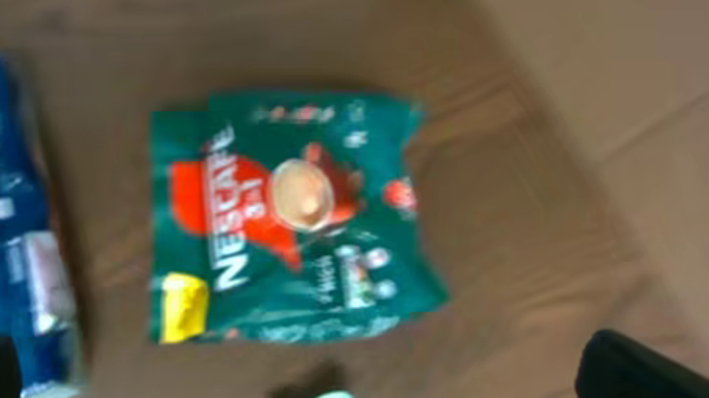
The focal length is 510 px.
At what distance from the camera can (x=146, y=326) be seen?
398mm

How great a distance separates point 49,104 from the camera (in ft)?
1.444

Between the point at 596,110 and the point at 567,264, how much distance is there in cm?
15.6

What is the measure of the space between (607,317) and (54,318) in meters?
0.474

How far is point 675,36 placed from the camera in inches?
17.33

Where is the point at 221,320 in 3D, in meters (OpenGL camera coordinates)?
(-0.096, -0.088, -0.362)

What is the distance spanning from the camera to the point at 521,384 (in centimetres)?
45.9

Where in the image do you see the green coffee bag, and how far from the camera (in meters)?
(295, 217), 0.386 meters

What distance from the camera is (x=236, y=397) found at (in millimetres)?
397

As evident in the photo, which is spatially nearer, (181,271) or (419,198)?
(181,271)

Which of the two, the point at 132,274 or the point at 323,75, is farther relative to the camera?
the point at 323,75

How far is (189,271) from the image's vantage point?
393 mm

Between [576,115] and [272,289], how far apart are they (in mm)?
374

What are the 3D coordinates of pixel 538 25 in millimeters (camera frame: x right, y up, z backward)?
(193, 183, -554)

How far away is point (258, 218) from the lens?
384 millimetres

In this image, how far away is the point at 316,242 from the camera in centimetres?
38.4

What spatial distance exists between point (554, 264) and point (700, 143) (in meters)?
0.157

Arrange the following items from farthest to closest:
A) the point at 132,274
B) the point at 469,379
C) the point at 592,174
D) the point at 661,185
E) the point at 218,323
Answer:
the point at 592,174 → the point at 661,185 → the point at 469,379 → the point at 132,274 → the point at 218,323
